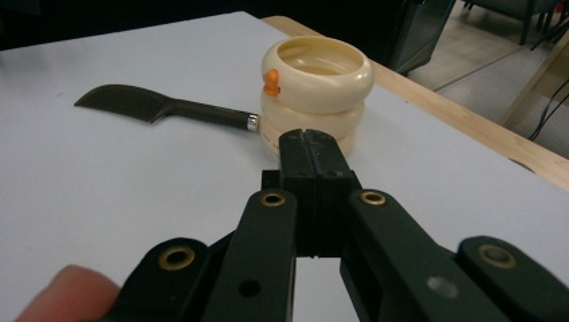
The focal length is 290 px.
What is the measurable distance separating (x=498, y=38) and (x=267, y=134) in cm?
336.8

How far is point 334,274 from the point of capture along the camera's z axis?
22.1 cm

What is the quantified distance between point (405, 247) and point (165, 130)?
0.308m

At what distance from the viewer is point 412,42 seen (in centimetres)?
162.7

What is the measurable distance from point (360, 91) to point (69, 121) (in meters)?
0.309

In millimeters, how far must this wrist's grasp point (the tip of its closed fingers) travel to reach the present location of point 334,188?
30

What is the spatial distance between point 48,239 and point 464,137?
43.7 centimetres

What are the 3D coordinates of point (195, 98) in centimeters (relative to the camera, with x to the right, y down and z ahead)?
(-11.2, -7.8, 36.8)

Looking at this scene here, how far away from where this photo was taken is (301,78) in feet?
0.755

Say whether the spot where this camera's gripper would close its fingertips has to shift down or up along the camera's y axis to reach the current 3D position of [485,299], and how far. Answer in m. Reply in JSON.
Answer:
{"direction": "down", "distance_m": 0.016}

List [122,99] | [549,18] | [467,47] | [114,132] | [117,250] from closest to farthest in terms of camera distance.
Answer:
[117,250]
[114,132]
[122,99]
[467,47]
[549,18]

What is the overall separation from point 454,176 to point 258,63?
1.013 feet

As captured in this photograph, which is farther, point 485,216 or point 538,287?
point 485,216

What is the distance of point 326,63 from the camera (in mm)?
304

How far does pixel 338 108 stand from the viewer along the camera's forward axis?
0.246 m

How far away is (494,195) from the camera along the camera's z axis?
29.4cm

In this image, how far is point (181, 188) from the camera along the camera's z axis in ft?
0.875

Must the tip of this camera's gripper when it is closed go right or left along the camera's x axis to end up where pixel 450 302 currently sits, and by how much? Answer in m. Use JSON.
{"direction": "right", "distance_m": 0.018}

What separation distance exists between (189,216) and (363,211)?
20.4cm

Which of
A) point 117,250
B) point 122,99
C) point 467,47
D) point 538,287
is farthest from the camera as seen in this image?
point 467,47

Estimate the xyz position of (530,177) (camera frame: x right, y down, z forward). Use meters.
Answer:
(0.271, 0.019, 0.318)

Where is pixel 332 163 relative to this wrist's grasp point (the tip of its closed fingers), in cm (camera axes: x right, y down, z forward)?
(0.6, -0.6, -2.2)

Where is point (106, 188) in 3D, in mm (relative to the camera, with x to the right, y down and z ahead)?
(-159, 25, 260)

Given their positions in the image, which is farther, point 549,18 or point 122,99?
point 549,18

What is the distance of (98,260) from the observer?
0.213 m

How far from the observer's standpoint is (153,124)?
32.6cm

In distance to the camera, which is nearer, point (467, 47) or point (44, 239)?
point (44, 239)
